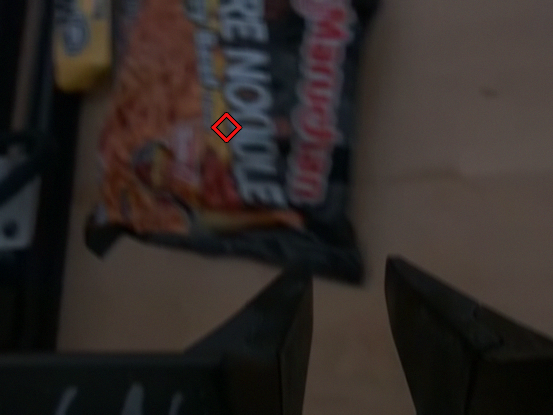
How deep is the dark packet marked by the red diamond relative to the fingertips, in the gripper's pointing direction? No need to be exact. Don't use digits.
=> Five centimetres.
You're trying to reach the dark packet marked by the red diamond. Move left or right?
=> Left.
